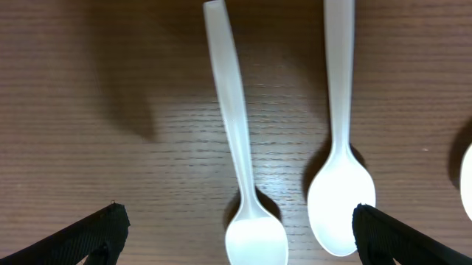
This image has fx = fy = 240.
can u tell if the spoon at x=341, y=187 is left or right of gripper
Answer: Right.
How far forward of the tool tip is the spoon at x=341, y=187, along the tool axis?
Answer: Roughly 3.7 cm.
